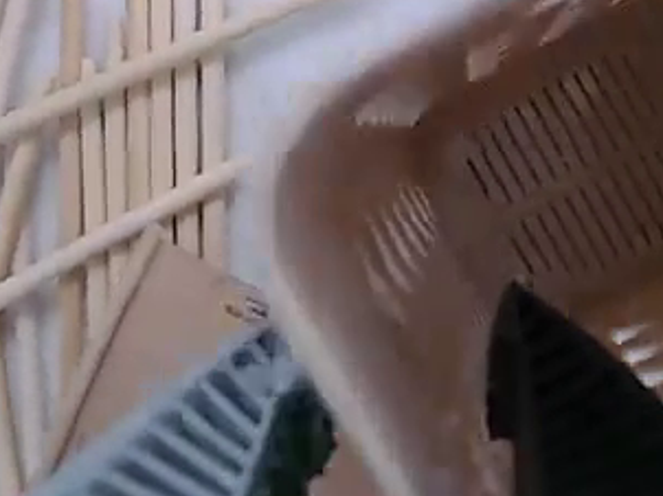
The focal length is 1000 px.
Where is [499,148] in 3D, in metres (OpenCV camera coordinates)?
(0.039, -0.023, 0.230)

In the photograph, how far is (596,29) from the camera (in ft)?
0.718

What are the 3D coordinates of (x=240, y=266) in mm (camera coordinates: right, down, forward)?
(-22, 4, 239)

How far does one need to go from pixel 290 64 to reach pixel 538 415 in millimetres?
134

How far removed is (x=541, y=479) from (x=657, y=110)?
5.65 inches

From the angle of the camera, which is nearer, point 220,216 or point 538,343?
point 538,343

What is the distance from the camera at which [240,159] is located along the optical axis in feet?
0.763

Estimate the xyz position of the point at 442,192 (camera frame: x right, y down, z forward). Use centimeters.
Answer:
(2.6, -1.3, 23.3)

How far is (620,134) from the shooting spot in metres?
0.226

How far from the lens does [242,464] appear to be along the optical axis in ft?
0.352

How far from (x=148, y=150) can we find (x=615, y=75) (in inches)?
4.30

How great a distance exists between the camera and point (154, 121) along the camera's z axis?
0.758 feet

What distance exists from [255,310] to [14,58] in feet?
0.266

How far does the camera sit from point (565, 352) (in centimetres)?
12.4

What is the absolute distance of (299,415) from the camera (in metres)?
0.118

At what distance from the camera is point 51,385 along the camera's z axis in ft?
0.815

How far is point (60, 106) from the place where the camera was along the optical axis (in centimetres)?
23.2

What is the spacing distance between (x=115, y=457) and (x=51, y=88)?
0.472 feet

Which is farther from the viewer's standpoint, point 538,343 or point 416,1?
point 416,1

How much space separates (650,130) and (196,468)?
0.156 m
